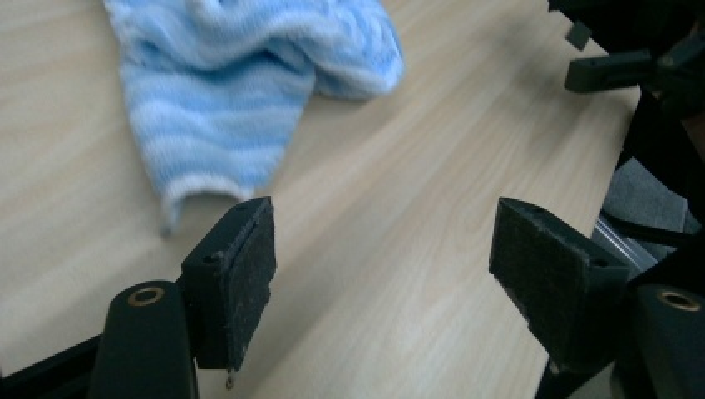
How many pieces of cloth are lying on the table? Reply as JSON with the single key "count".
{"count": 1}
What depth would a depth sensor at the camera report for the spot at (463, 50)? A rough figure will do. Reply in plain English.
The camera is separated from the spot at (463, 50) by 11 inches.
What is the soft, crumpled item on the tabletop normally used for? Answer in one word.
Drying
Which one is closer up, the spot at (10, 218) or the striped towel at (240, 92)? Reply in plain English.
Out of the spot at (10, 218) and the striped towel at (240, 92), closest to the camera is the spot at (10, 218).
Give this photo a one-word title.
Towel
